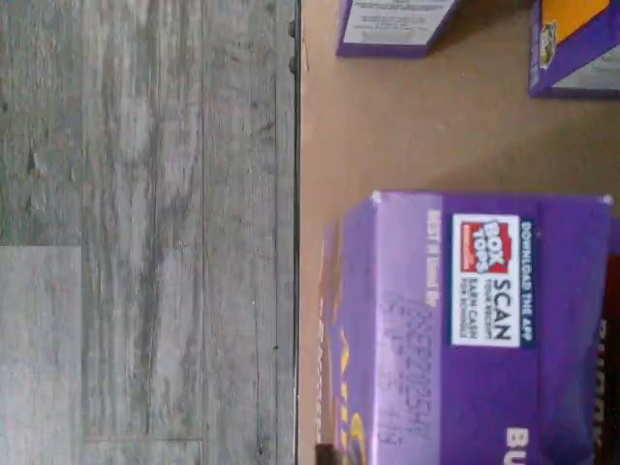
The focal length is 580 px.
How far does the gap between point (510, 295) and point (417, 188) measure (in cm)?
21.0

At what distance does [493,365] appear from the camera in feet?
0.357

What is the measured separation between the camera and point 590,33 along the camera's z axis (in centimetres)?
24.9

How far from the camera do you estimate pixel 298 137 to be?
0.319 m

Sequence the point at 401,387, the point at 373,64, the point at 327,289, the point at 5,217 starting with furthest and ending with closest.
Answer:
the point at 5,217, the point at 373,64, the point at 327,289, the point at 401,387

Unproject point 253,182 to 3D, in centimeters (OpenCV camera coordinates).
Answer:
(-4.2, -4.0, 38.0)

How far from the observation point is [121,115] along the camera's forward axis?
1.233 ft

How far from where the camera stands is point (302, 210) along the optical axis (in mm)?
314

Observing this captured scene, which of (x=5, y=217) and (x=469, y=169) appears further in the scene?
(x=5, y=217)

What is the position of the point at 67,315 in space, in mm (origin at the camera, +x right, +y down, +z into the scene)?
(-160, 46, 374)

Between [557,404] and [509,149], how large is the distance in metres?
0.229

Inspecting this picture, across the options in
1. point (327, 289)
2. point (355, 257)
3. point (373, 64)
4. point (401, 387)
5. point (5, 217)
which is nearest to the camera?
point (401, 387)

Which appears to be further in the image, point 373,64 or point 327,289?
point 373,64

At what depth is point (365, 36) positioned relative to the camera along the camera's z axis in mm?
281

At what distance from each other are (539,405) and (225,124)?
0.308m

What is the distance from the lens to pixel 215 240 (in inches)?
14.93

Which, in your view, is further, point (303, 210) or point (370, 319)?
point (303, 210)

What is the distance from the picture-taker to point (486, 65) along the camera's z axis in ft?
1.033

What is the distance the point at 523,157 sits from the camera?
316 millimetres

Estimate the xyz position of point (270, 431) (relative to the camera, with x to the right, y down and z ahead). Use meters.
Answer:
(-0.031, 0.122, 0.381)

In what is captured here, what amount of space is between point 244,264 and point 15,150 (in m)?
0.161

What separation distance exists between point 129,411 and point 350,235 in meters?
0.277

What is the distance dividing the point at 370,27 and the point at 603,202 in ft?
0.604
